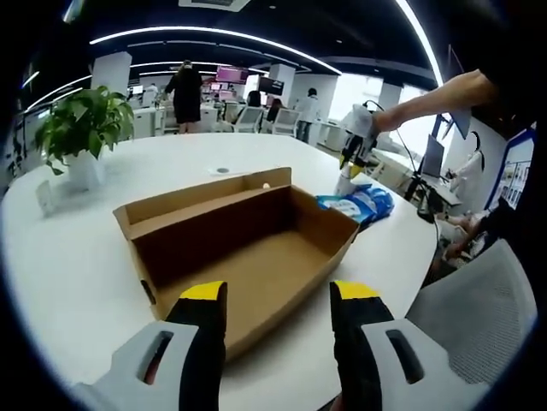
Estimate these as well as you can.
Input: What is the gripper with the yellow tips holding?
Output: The gripper isn't holding anything.
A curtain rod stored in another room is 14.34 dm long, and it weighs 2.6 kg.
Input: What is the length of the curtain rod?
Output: 14.34 dm
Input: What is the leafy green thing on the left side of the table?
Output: A potted plant
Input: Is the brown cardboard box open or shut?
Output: Open
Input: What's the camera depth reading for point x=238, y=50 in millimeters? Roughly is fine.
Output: 4045mm
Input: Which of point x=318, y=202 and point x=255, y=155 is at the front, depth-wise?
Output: point x=318, y=202
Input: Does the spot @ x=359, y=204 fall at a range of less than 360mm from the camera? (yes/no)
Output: no
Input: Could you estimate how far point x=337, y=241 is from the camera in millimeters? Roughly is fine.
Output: 305mm
